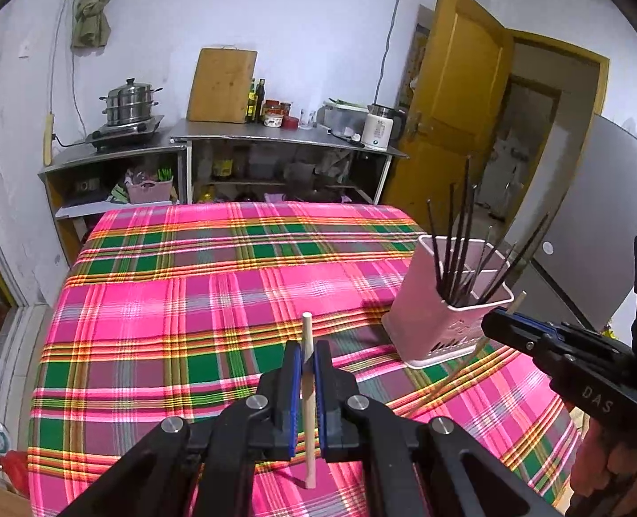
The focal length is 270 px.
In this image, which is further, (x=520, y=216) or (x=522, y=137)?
(x=522, y=137)

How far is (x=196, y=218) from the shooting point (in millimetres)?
505

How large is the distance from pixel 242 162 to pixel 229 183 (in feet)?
0.46

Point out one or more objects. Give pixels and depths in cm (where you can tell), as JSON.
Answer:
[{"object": "pale wooden chopstick", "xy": [309, 407]}, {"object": "yellow door", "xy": [455, 114], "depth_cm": 141.9}, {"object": "plaid tablecloth", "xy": [179, 300], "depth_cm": 33.1}, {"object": "wooden cutting board", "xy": [223, 85], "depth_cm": 119.8}, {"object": "holder", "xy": [441, 318], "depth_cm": 27.4}, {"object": "white kettle", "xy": [379, 129], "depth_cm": 125.6}]

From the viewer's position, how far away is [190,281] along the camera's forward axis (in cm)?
36.3

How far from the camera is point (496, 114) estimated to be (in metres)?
1.51

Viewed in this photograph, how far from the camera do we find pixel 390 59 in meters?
1.42

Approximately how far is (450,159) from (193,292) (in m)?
1.84

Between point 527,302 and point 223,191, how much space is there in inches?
68.29

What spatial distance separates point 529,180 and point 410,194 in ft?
6.16

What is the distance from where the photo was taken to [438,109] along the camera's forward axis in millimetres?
1367

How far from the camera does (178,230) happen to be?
461 mm

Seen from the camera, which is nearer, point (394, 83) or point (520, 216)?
point (394, 83)

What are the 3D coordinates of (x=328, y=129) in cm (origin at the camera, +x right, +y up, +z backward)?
(6.5, 75.6, -147.6)

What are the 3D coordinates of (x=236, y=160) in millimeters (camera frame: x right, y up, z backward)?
(-453, 557, -1427)

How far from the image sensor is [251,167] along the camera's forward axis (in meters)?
1.47

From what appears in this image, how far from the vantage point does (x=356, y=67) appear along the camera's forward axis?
140.7 centimetres

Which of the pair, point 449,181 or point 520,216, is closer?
point 449,181
